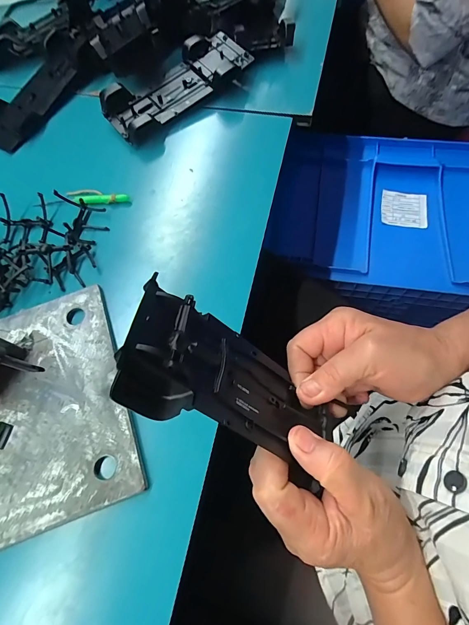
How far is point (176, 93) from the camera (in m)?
0.400
